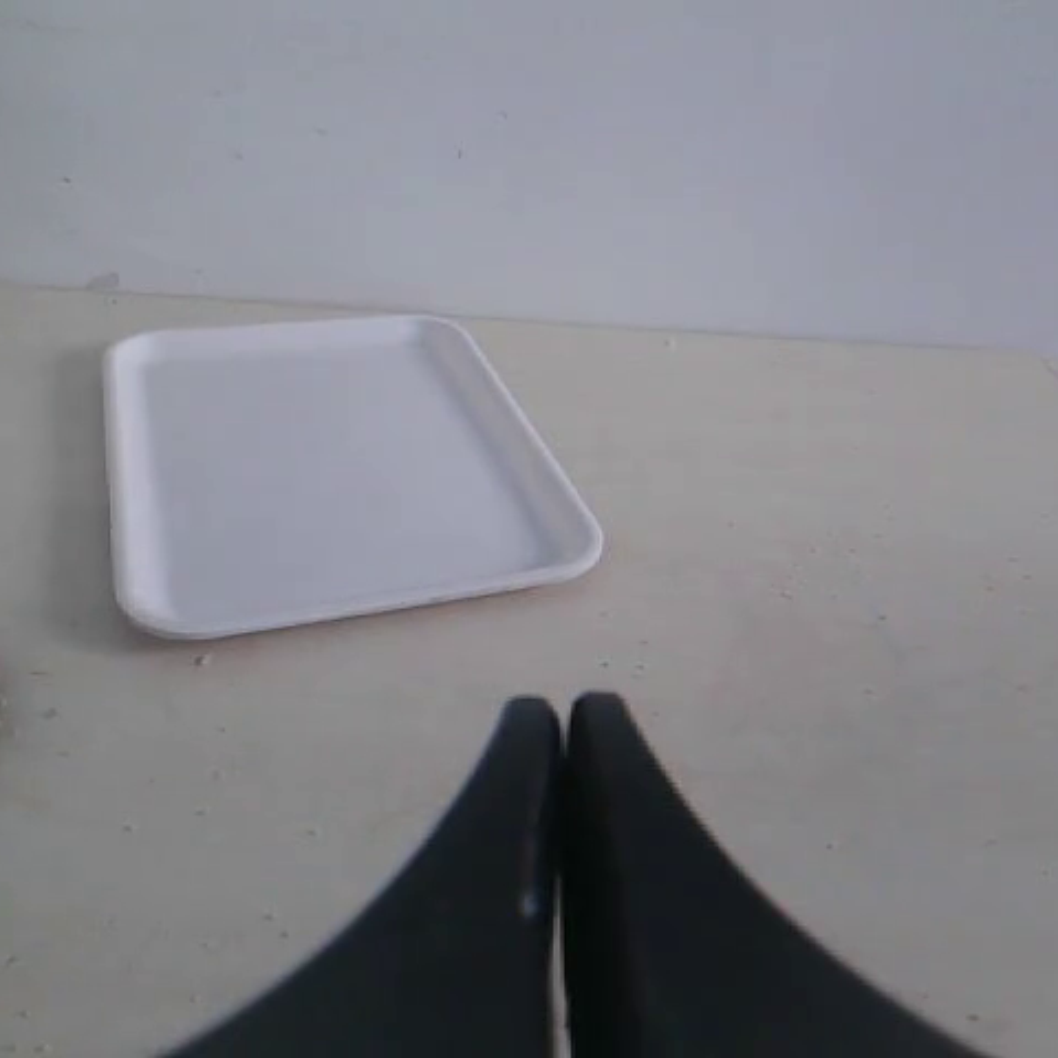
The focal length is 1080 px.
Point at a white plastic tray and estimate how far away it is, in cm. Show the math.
Location: (340, 468)
Edge pixels: (111, 489), (553, 461)
Size in the image = √((553 − 111)² + (489 − 461)²) = 443 px
Real size ≈ 19.8 cm
Distance from the camera = focal length × real size / size in the image = 1080 × 19.8 / 443 = 48.3 cm
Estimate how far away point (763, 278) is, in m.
0.67
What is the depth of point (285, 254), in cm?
65.2
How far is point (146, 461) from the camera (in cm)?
50.2
